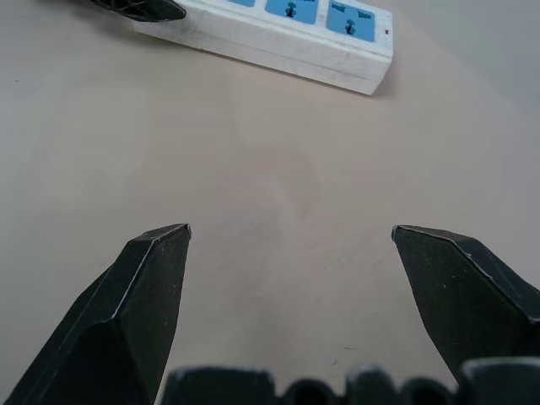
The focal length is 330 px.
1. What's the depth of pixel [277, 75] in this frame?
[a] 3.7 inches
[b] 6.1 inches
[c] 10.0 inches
c
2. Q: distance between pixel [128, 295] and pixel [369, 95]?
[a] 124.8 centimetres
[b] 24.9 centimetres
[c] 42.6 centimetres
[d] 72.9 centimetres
b
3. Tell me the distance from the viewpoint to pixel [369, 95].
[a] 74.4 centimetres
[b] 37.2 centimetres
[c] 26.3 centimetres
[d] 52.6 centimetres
c
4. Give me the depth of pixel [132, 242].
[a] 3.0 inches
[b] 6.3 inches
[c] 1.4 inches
a
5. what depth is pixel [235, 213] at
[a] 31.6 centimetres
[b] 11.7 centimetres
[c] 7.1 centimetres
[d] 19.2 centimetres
d
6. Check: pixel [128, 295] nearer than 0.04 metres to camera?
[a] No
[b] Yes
a
